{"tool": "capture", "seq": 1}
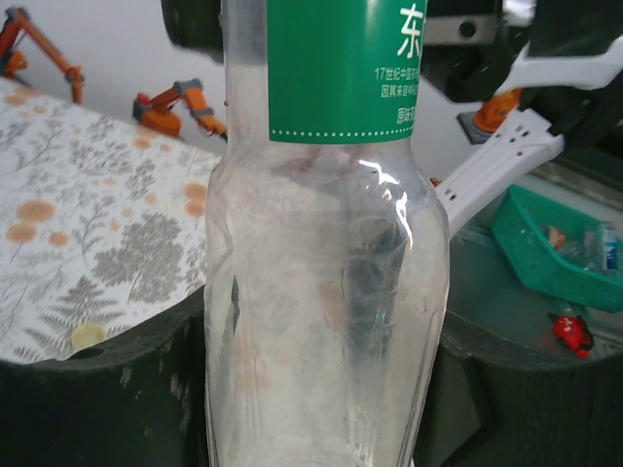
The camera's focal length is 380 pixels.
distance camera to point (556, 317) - 72.4 cm.
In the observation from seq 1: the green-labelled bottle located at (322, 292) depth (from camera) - 7.8 cm.
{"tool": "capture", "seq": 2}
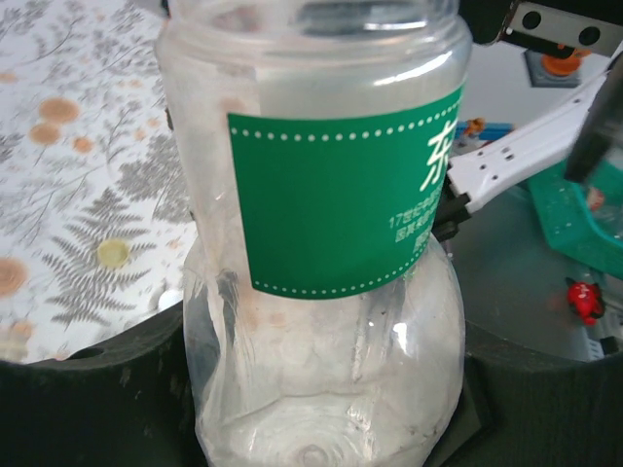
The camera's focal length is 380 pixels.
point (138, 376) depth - 6.7 cm.
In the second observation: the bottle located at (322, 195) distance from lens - 6.6 cm.
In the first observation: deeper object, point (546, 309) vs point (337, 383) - Point (546, 309).
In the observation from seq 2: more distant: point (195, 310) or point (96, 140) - Point (96, 140).
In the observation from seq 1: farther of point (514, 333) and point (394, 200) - Point (514, 333).
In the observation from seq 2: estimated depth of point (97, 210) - 41.6 cm.
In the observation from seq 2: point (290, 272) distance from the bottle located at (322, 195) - 1.8 cm.
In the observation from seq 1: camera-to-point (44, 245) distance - 45.3 cm.
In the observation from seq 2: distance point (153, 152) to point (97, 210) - 10.8 cm.
